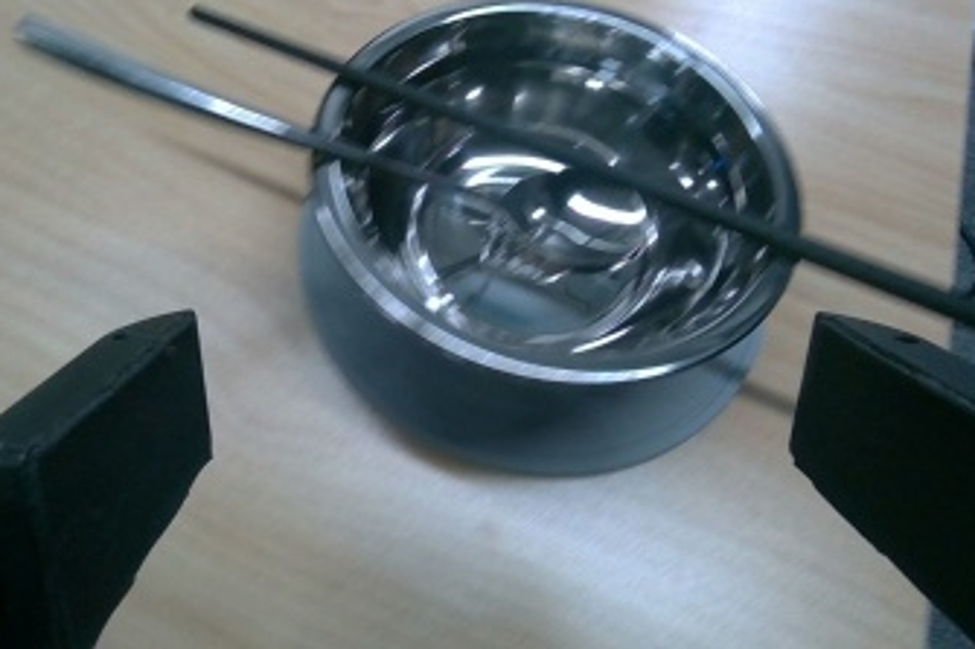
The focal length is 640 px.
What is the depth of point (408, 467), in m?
0.18
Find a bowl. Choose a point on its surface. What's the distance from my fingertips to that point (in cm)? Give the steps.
Where the fingertips would meet: pixel (491, 335), depth ≈ 11.2 cm
Bowl: pixel (539, 312), depth ≈ 20.3 cm
Ahead = object depth - fingertip depth = 20.3 - 11.2 = 9.1 cm
Right of the fingertips ≈ 2.3 cm
Down from the fingertips ≈ -0.2 cm
Straight-line distance = √(ahead² + right² + down²) = √(9.1² + 2.3² + (-0.2)²) = 9.4 cm
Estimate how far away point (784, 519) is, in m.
0.18
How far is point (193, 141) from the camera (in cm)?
23.5
